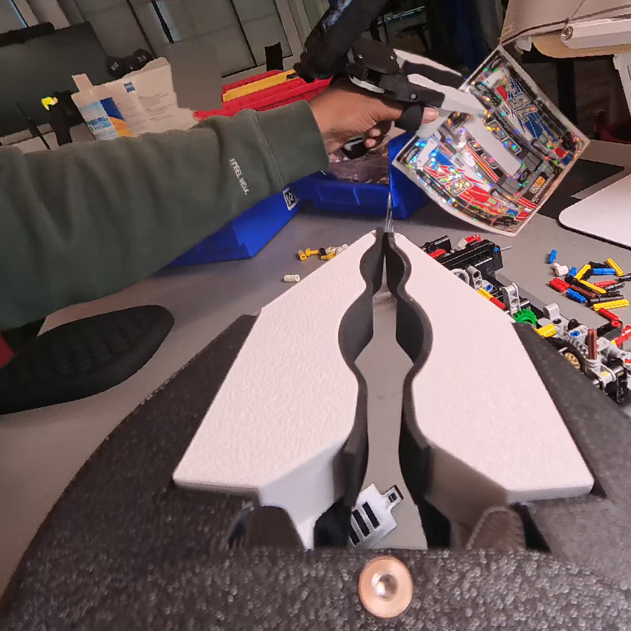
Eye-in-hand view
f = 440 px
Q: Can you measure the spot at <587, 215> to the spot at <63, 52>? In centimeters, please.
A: About 641.2 cm
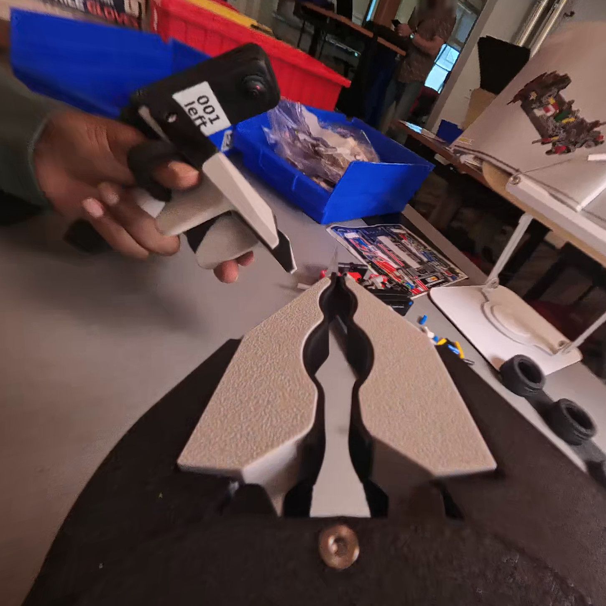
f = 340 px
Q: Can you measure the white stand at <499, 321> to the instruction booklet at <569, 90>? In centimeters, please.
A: About 28.7 cm
